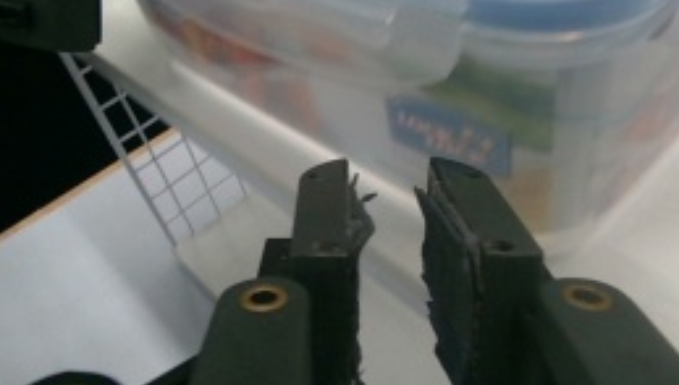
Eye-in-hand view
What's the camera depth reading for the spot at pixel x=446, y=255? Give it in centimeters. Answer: 8.7 cm
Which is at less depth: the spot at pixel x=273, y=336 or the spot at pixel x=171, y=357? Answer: the spot at pixel x=273, y=336
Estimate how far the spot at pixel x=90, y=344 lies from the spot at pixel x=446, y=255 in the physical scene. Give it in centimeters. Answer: 37.5 cm
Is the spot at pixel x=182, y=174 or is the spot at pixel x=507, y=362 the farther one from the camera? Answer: the spot at pixel x=182, y=174
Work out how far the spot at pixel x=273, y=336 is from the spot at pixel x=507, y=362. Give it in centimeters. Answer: 3.4 cm
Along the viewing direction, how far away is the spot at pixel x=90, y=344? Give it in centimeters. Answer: 39.7 cm
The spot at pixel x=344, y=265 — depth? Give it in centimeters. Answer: 7.7 cm
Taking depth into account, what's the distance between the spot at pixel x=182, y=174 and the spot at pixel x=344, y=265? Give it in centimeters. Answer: 44.7 cm
